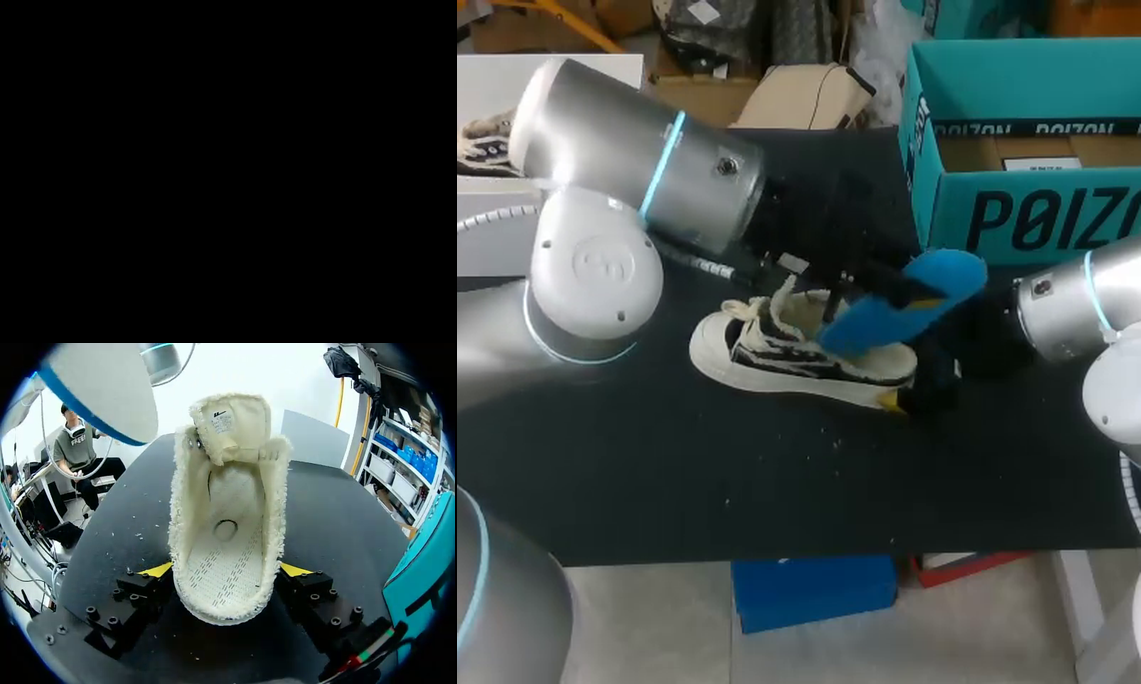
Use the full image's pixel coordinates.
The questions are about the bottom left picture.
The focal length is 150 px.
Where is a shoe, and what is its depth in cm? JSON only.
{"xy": [226, 549], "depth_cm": 12.8}
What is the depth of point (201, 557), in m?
0.119
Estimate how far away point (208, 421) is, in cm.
12.9
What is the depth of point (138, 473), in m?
0.266
